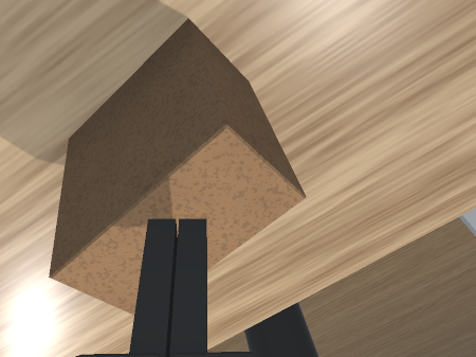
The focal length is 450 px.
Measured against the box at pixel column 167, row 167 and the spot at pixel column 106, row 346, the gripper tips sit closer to the box at pixel column 167, row 167.
